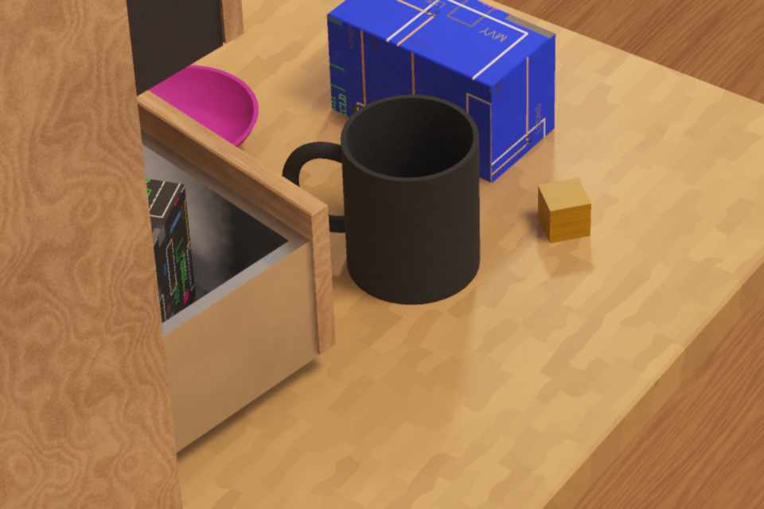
Estimate depth: the spot at <547, 495>.
Answer: Roughly 1.49 m.
Order the box seen at <449, 67> and the spot at <28, 386> by distance to the camera: which is closest?
Answer: The spot at <28, 386>.
how far apart the box seen at <449, 67> and the block seen at <564, 210>
Answer: Roughly 0.11 m.
If you measured straight from the spot at <547, 495> to the mug seen at <403, 216> with a ruler, what would you get?
Answer: Roughly 0.18 m.
